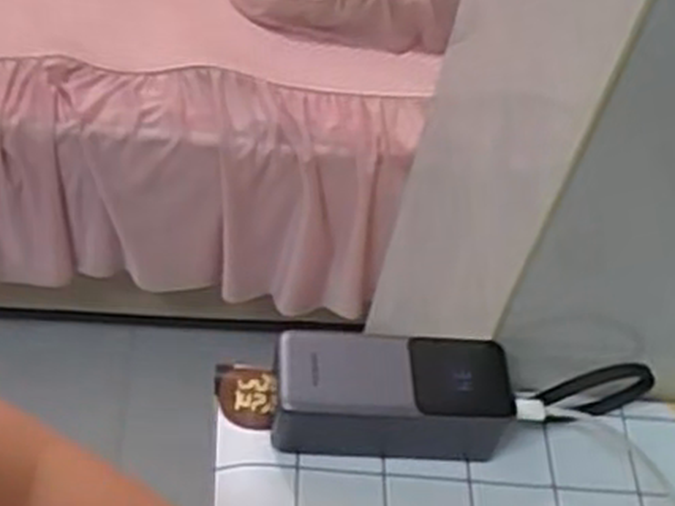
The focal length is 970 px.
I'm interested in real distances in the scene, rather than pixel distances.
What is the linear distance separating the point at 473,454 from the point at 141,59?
693 mm

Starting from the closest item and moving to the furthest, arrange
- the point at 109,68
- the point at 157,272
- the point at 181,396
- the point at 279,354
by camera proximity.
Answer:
the point at 279,354 → the point at 109,68 → the point at 157,272 → the point at 181,396

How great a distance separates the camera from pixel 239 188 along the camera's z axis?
110.9 cm

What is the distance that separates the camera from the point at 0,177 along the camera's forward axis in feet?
3.556

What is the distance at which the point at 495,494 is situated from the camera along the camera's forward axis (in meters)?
0.555

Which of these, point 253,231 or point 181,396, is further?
point 181,396

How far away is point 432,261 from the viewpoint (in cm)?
116.8

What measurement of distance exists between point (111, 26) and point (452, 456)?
2.498ft

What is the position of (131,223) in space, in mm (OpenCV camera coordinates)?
(-248, -35, 1152)

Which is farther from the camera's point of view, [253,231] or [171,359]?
[171,359]

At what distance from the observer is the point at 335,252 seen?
117.4 cm

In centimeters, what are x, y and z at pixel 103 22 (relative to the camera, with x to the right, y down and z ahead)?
(-27.5, -27.1, 111.4)

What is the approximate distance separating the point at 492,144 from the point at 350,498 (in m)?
0.651

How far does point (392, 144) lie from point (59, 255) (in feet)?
1.424

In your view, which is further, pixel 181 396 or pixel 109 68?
pixel 181 396

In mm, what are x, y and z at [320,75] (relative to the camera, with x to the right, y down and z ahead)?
(-21, -212, 1148)

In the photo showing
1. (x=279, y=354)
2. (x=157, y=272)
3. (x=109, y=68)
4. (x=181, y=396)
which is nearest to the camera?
(x=279, y=354)

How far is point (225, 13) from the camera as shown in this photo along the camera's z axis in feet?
3.854

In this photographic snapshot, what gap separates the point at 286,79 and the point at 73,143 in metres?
0.268

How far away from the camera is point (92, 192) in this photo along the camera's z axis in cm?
111.8

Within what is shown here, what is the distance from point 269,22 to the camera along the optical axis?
117.7 centimetres

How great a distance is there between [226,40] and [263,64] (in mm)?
55

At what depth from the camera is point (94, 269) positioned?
119.1cm
